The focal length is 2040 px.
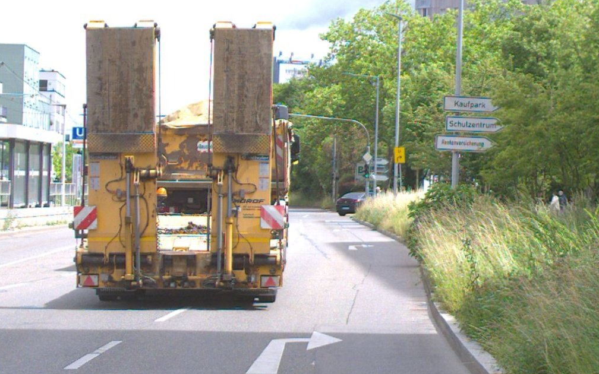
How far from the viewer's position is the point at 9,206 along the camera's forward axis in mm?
60868

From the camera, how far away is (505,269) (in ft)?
70.6

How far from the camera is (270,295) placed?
25.8 metres

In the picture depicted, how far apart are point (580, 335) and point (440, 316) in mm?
11982

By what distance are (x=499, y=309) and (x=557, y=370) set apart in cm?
667

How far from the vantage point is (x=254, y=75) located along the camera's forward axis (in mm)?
24232

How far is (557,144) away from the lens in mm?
41135

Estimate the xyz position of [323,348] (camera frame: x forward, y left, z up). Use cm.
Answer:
(1939, -23, -153)

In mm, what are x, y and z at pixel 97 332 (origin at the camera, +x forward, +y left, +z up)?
(21001, 2092, -1500)

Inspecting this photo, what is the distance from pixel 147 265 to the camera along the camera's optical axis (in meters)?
24.2

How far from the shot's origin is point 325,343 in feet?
64.7

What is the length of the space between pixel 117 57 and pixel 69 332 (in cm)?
447

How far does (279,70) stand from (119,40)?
6.33 ft

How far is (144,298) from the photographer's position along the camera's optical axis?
2620 cm

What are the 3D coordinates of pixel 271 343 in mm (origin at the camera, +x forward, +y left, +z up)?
(19645, 267, -1502)

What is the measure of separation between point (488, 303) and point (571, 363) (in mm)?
7007

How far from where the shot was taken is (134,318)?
23157 millimetres
